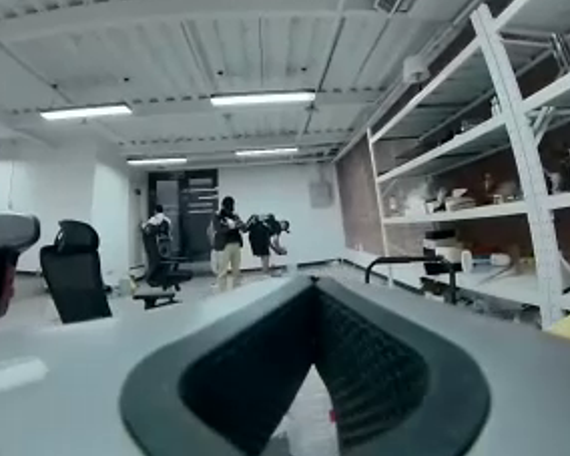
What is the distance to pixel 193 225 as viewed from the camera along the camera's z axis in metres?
6.106

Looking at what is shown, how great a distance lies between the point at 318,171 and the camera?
626.1 centimetres

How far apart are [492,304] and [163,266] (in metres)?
3.692

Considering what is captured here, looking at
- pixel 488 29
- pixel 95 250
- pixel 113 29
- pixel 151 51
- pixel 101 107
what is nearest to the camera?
pixel 488 29

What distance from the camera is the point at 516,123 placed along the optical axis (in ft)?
3.409

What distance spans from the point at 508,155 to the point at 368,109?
312.8 cm

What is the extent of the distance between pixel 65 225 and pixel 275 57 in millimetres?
2594

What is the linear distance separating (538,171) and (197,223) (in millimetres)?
5810

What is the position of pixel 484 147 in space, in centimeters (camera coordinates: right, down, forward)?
(138.2, -48.6, 178.4)

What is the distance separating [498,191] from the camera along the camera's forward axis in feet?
4.965

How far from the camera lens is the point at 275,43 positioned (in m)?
2.641

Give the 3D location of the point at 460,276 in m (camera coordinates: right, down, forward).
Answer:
(1.092, 0.357, 1.801)

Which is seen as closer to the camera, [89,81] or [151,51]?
[151,51]

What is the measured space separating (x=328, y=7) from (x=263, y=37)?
854 mm

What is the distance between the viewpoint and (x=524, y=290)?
49.11 inches

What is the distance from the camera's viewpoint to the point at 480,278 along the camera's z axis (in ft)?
5.380

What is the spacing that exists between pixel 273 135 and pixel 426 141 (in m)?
3.374

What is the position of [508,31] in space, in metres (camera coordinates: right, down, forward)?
(1.084, -0.878, 1.005)

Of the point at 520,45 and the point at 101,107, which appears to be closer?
the point at 520,45

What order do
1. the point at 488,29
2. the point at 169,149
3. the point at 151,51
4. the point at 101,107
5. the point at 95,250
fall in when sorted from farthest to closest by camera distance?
the point at 169,149 → the point at 101,107 → the point at 151,51 → the point at 95,250 → the point at 488,29

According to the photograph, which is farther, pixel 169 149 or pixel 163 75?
pixel 169 149

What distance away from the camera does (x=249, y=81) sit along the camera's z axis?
11.351 ft

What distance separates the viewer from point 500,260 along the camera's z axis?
1736 millimetres
